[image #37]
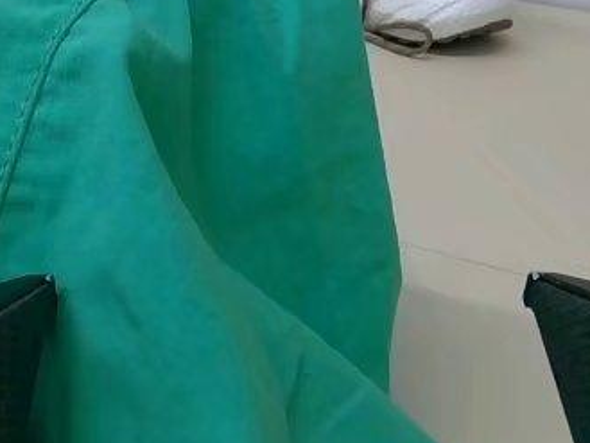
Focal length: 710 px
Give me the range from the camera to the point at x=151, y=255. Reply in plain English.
Measured from the camera, the point at x=151, y=255 is 10.2 cm away.

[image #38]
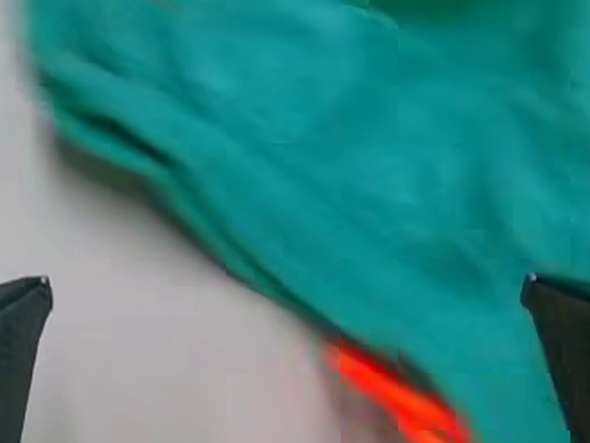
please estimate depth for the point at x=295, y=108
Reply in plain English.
Measured from the camera, the point at x=295, y=108 is 20.5 cm away.

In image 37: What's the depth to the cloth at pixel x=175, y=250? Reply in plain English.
The scene depth at the cloth at pixel x=175, y=250 is 10.3 cm.

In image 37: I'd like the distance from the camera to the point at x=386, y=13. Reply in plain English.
The scene depth at the point at x=386, y=13 is 46.3 cm.

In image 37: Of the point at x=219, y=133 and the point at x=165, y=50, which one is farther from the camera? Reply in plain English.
Of the pair the point at x=165, y=50 and the point at x=219, y=133, the one farther out is the point at x=219, y=133.

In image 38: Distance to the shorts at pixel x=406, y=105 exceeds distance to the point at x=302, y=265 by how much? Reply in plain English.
From the viewpoint, the shorts at pixel x=406, y=105 are farther than the point at x=302, y=265 by approximately 3.4 cm.

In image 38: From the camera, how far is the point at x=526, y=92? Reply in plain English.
The camera is separated from the point at x=526, y=92 by 23.4 cm.

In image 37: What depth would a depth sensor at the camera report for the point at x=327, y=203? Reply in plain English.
Seen from the camera, the point at x=327, y=203 lies at a depth of 16.1 cm.

